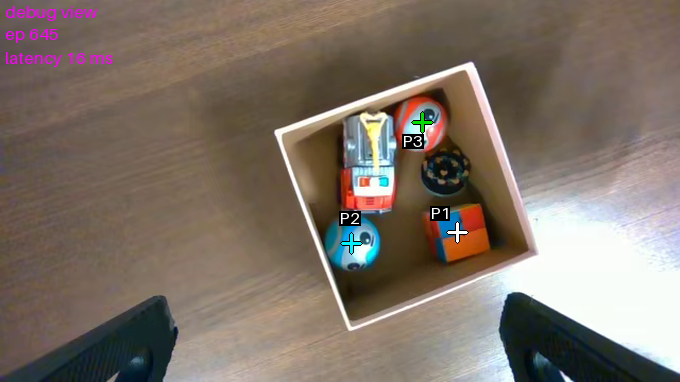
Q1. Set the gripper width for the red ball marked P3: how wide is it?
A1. 5.1 cm

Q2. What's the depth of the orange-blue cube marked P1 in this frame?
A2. 36.1 cm

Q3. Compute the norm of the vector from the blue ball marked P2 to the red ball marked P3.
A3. 14.1 cm

